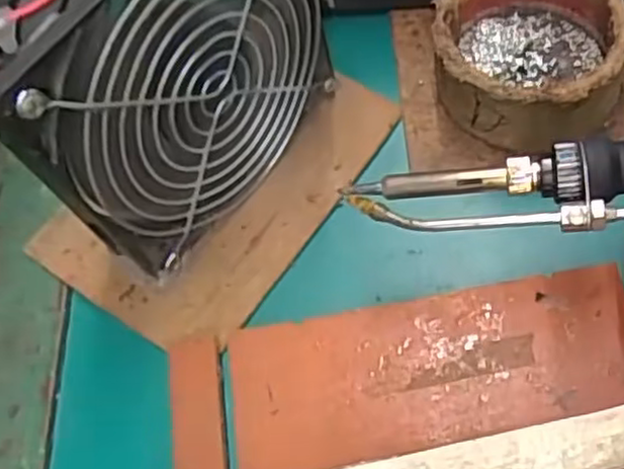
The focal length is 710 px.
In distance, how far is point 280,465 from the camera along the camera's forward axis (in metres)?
0.26

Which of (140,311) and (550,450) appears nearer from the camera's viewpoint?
(550,450)

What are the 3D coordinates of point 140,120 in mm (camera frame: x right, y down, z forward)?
(-52, -36, 244)

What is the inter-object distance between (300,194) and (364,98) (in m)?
0.06

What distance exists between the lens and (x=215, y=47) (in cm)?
25.6

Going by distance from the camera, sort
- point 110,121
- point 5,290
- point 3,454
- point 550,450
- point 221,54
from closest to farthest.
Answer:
point 550,450 → point 110,121 → point 221,54 → point 3,454 → point 5,290

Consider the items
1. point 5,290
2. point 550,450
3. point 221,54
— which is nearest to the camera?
point 550,450

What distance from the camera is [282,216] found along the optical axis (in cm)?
31.2

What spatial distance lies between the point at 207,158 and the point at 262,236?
0.144 ft

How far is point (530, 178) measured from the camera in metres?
0.23

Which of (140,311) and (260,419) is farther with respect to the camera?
(140,311)

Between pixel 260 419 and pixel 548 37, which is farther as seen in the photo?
pixel 548 37

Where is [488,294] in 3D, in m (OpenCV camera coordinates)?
(0.069, 0.023, 0.271)

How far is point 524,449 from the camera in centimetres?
21.4

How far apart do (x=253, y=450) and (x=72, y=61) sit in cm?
14.1

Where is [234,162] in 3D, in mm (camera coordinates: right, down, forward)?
(-29, -28, 297)

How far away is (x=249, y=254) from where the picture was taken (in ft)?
1.01

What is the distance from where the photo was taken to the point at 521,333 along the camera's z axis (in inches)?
10.26

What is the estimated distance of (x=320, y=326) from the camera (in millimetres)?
279

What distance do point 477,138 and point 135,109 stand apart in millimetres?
143

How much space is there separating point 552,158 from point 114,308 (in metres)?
0.18

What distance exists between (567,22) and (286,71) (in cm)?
13.9

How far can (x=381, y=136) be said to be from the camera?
32.4cm
